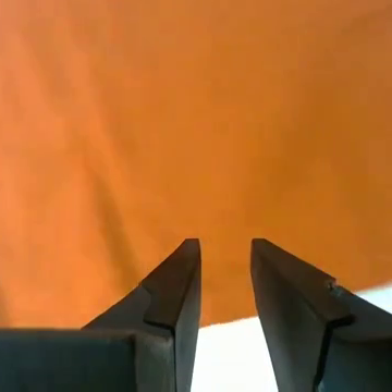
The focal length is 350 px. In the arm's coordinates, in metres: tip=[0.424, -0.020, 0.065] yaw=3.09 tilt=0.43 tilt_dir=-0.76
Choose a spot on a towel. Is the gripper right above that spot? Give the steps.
Towel: at (172, 141)
Going straight down, the gripper lands at: (263, 228)
Gap right in the image ≈ -0.046 m
Gap up in the image ≈ 0.044 m
Image right, in the arm's axes = (cos(yaw), sin(yaw)) = (cos(3.09), sin(3.09)) = (-0.999, 0.052)
Image up, in the arm's axes = (-sin(yaw), cos(yaw)) = (-0.052, -0.999)
Move = gap right × image right + gap up × image up = -0.046 × (-0.999, 0.052) + 0.044 × (-0.052, -0.999) = (0.044, -0.046) m
New position = tip + move = (0.424, -0.020) + (0.044, -0.046) = (0.468, -0.066) m
Distance to move = √(0.044² + (-0.046)²) = 0.064 m
Lined up (within 0.02 m)? 0.064 ≥ 0.02, so no
